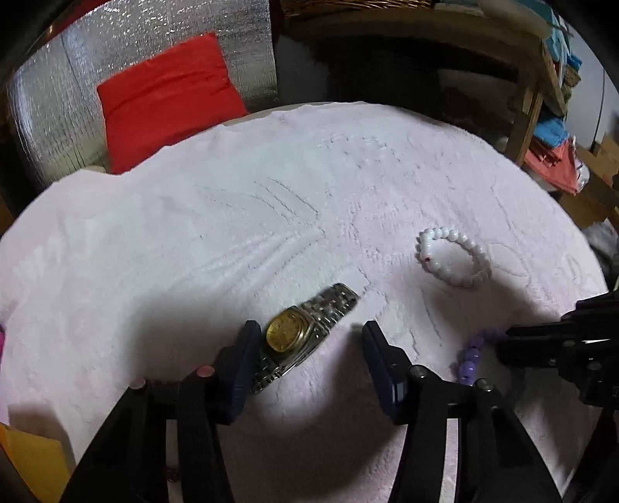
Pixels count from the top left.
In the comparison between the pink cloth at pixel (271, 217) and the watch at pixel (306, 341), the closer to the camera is the watch.
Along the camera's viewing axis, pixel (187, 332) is 12.7 cm out.
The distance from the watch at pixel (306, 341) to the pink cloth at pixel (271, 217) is 11.0 cm.
